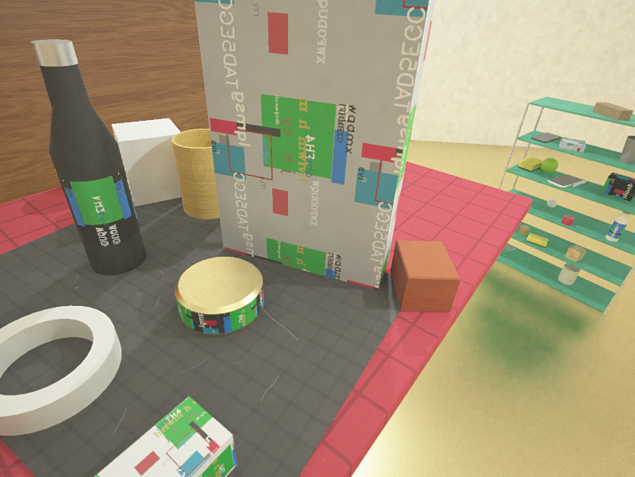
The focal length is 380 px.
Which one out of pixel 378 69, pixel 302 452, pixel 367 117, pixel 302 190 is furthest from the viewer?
pixel 302 190

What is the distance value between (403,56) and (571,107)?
1.654 m

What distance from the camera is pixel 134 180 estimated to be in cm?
53.2

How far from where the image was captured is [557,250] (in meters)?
1.783

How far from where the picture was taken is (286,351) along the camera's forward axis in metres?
0.345

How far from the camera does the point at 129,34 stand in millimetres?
754

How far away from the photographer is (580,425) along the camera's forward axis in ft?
4.024

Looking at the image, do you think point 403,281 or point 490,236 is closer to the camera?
point 403,281

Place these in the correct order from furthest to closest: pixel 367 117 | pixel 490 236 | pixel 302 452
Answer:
pixel 490 236
pixel 367 117
pixel 302 452

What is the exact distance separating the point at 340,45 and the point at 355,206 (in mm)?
144

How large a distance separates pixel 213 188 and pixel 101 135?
16.7 centimetres

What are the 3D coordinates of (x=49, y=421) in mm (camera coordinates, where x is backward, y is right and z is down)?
(-276, -197, 134)

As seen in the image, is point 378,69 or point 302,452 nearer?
point 302,452

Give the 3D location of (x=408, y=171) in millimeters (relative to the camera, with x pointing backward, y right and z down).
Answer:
(-712, 172, -127)

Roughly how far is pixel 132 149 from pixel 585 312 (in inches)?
75.26

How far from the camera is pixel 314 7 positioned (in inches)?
11.66

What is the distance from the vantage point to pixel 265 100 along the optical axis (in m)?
0.351

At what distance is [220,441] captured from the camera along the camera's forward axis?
23.6 cm

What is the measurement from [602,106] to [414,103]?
1.588m

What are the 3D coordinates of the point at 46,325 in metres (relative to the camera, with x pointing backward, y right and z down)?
(-0.334, -0.241, 0.077)

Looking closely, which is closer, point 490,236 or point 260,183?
point 260,183

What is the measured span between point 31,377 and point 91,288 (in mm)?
110

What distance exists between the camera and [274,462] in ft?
0.869
